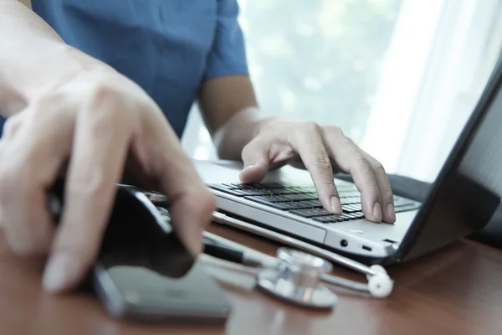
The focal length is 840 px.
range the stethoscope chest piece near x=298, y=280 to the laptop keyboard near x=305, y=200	25 cm
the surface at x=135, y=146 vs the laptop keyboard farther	the laptop keyboard
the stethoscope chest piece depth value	51 cm
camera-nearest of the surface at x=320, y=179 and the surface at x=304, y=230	the surface at x=304, y=230
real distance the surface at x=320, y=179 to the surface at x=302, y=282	24 cm
